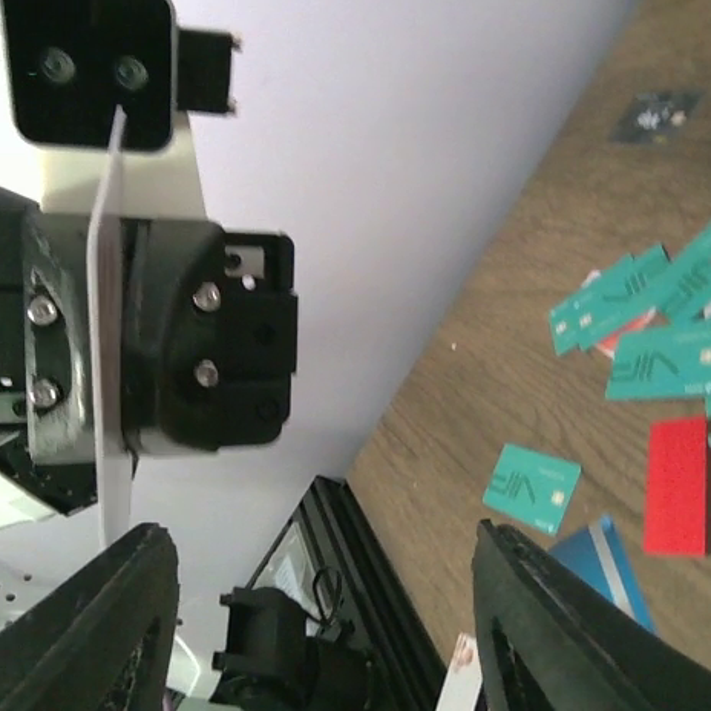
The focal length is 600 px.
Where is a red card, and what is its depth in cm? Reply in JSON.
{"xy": [691, 477], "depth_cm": 35.5}
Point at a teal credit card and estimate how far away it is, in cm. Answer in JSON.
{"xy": [530, 488], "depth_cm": 46.2}
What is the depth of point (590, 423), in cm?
43.9
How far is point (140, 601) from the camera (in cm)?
8.2
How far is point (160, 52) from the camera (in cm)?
15.8
